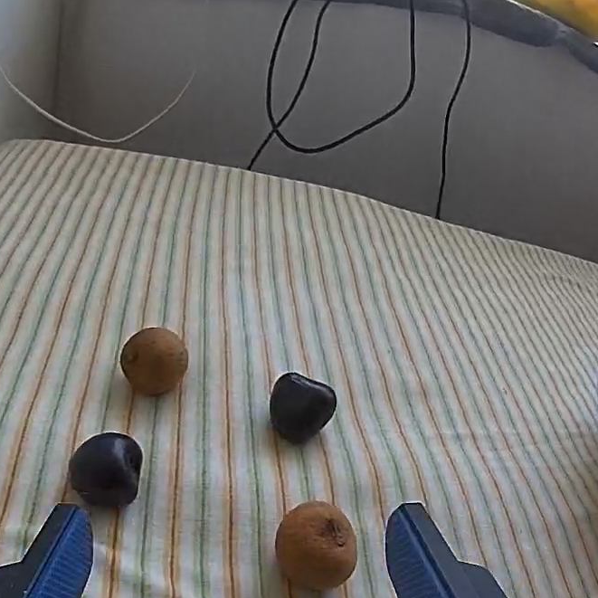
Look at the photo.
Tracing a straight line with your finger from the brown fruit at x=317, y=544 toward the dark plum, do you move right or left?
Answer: left
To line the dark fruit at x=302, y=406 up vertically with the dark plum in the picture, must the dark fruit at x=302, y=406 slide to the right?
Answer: no
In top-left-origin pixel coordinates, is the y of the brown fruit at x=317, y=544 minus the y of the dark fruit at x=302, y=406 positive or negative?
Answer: positive
